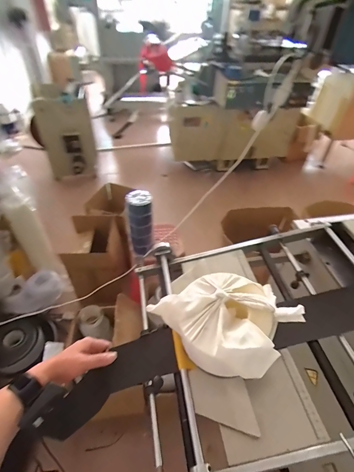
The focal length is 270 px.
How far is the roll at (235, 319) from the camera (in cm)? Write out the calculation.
Opposite edges: (160, 299), (263, 376)
True size ≈ 21.8 cm
Size in pixels = √((263 - 160)² + (376 - 299)²) = 129 px
Distance from the camera = focal length × true size / size in pixels = 270 × 21.8 / 129 = 45.6 cm
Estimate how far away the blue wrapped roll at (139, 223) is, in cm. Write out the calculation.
Opposite edges: (138, 189), (139, 256)
True size ≈ 31.3 cm
Size in pixels = √((139 - 138)² + (256 - 189)²) = 67 px
Distance from the camera = focal length × true size / size in pixels = 270 × 31.3 / 67 = 126.1 cm
